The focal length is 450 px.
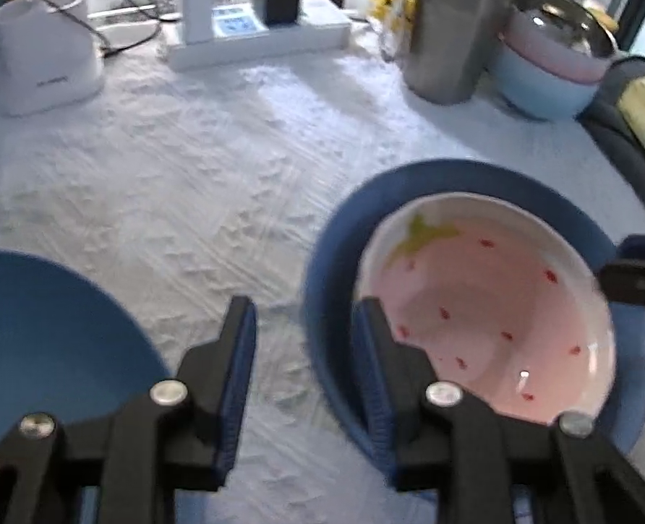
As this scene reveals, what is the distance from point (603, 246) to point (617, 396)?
0.078 metres

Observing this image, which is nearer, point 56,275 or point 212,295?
point 56,275

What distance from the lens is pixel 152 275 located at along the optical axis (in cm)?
24.3

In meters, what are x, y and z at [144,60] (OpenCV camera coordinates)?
(-0.164, -0.182, 0.354)

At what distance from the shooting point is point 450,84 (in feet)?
1.179

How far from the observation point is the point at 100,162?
0.281 metres

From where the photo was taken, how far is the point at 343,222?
0.602 ft

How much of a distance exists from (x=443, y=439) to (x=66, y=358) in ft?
0.624

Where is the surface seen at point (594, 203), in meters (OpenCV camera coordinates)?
(0.238, -0.043, 0.332)

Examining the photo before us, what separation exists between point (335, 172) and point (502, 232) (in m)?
0.143

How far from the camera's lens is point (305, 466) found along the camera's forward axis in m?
0.200

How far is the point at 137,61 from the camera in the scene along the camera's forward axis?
1.153ft

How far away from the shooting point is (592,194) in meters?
0.339

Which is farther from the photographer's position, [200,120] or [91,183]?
[200,120]

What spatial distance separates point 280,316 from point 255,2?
0.998ft

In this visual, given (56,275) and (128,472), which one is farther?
(56,275)

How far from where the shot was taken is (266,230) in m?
0.274

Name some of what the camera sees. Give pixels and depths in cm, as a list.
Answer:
- light blue plate [1, 371]: 18.6 cm
- bowl [485, 313]: 21.2 cm
